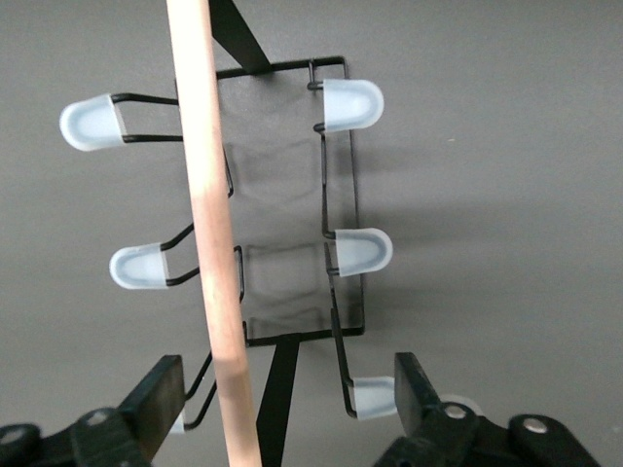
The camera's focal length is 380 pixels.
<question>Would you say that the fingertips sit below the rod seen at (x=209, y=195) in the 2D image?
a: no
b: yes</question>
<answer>b</answer>
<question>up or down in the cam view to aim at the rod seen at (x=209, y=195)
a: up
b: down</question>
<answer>a</answer>
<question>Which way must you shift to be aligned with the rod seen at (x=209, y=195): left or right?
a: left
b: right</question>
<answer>a</answer>
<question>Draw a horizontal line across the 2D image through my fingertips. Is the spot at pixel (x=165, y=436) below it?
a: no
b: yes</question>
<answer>b</answer>
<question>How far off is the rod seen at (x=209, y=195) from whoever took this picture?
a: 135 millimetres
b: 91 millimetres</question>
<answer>a</answer>
